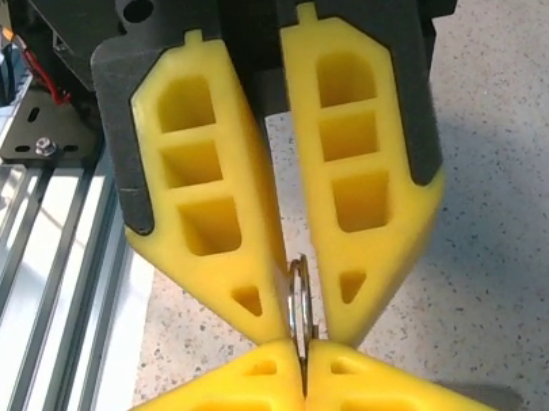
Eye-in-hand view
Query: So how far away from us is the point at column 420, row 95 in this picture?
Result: About 9.6 cm.
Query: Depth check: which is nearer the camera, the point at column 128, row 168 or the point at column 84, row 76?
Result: The point at column 128, row 168.
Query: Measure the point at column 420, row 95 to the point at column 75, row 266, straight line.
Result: About 29.6 cm.
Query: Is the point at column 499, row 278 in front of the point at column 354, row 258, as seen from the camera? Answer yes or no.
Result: No.
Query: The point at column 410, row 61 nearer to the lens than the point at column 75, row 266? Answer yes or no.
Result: Yes.
